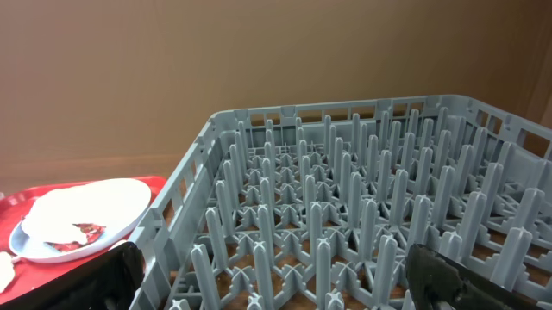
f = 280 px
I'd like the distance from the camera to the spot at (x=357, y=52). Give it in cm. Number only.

54.1

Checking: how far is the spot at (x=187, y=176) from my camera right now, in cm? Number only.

37.3

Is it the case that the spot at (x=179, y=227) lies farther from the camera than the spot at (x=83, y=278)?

Yes

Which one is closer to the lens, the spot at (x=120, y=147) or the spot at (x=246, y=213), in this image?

spot at (x=246, y=213)

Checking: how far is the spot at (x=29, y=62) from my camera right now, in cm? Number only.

55.7

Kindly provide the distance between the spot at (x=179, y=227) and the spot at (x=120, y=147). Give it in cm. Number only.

41.3

